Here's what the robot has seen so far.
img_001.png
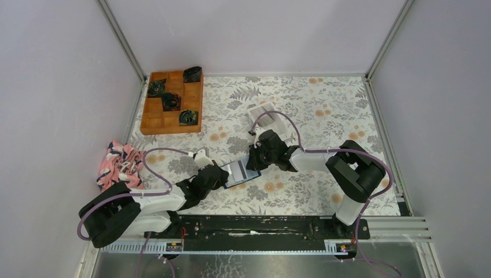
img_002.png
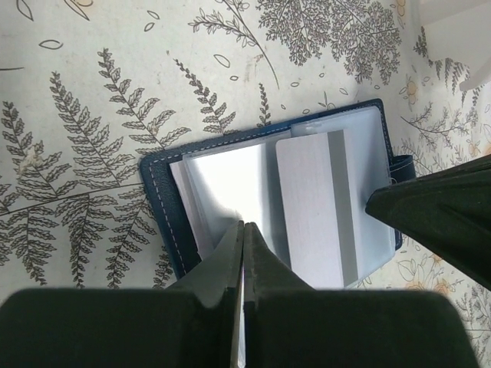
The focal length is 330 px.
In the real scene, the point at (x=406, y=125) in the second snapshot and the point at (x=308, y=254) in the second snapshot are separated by 13.1 cm, point to point.
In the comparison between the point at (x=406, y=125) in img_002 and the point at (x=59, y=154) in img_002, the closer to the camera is the point at (x=59, y=154) in img_002.
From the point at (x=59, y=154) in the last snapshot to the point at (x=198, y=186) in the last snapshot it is 5.3 cm.
